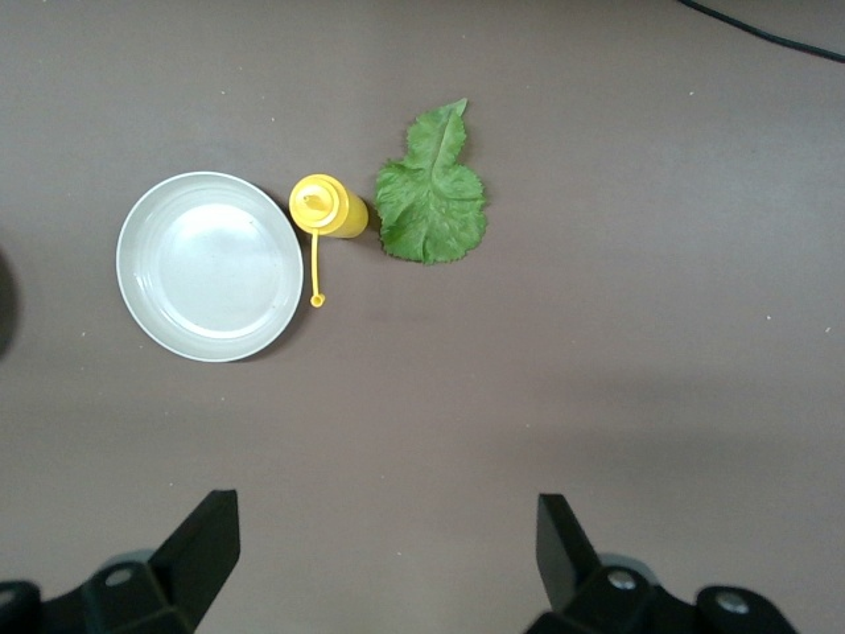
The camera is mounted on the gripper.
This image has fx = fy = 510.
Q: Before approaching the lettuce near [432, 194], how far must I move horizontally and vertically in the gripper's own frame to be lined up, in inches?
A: Go 0.8 inches right and 5.7 inches up.
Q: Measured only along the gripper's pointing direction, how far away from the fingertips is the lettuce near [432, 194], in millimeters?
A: The lettuce near [432, 194]: 385 millimeters.
